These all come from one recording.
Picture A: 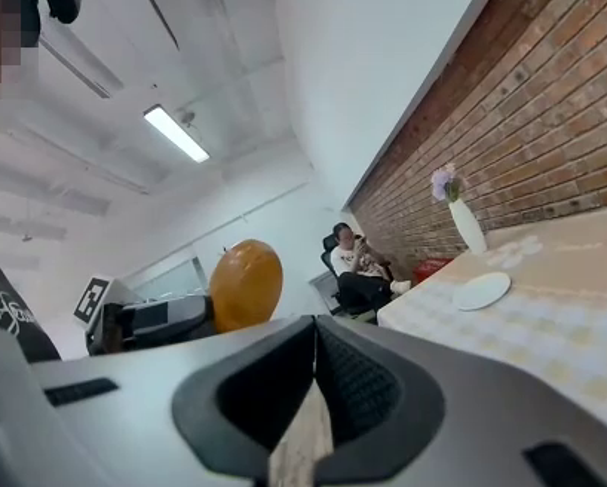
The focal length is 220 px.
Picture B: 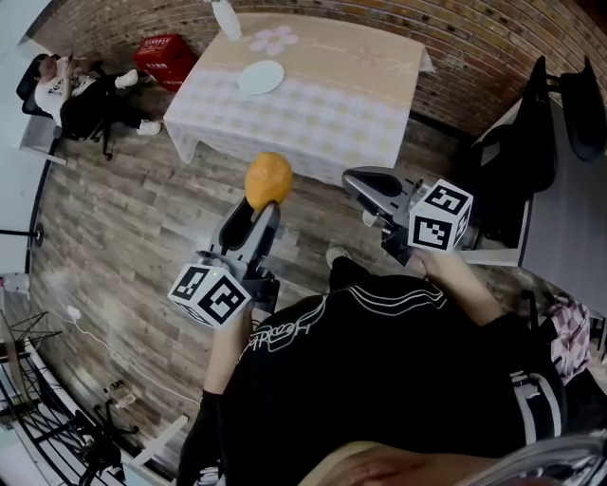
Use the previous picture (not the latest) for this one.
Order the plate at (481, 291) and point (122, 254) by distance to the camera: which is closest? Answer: I'd say the plate at (481, 291).
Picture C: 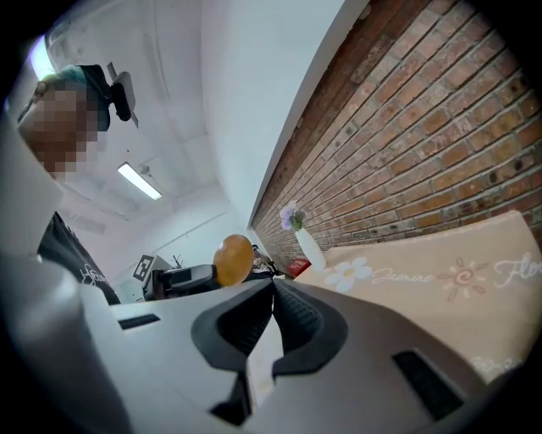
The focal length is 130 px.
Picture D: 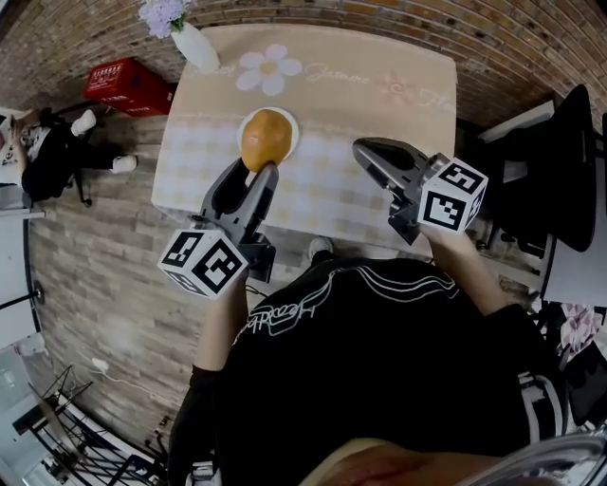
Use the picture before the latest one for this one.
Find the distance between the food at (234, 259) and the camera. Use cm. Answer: I'd estimate 18.6 centimetres.
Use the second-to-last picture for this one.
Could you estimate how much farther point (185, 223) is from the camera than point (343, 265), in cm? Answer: It's 256.7 centimetres deeper.
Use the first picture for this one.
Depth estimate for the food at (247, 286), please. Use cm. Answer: About 18.5 centimetres.
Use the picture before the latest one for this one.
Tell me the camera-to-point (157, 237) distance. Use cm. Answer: Somewhere near 270.9 centimetres.
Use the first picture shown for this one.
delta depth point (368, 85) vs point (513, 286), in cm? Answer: Point (368, 85) sits 62.2 centimetres further back.
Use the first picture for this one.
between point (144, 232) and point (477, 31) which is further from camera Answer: Point (144, 232).
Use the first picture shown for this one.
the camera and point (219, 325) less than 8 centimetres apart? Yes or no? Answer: No.
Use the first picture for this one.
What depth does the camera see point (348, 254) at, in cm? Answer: About 217.5 centimetres from the camera.
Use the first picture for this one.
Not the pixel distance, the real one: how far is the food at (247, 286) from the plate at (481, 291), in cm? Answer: They're about 57.7 centimetres apart.
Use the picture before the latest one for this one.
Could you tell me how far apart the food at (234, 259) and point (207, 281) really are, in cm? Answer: Somewhere around 5.1 centimetres.
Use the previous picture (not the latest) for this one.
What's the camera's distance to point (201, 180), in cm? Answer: 319.2 centimetres.
